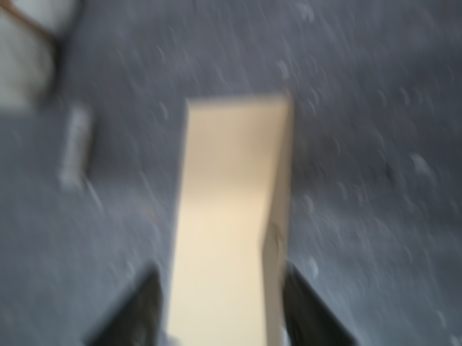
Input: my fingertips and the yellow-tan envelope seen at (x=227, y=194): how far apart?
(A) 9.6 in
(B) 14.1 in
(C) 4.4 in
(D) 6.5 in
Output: C
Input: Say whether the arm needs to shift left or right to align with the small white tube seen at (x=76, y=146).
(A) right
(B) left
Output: B
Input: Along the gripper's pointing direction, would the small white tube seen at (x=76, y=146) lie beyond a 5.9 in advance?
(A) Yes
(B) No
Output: A
